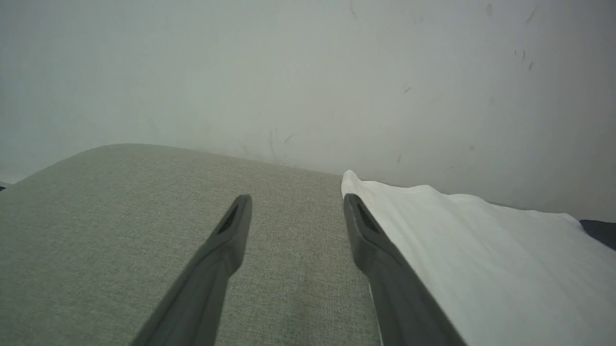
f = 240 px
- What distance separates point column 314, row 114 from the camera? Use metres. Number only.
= 0.468
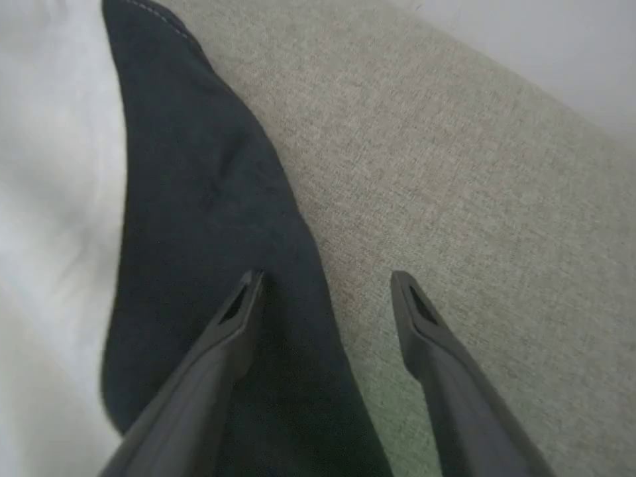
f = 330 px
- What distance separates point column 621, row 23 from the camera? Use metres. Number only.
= 0.221
